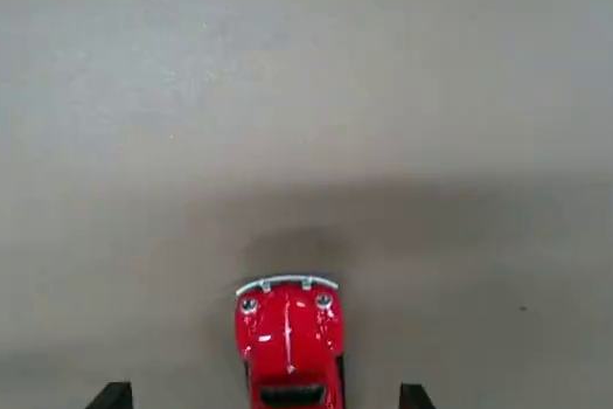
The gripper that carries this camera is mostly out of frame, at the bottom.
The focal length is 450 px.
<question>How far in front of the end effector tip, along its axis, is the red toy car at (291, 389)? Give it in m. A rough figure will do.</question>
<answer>0.02 m more.</answer>
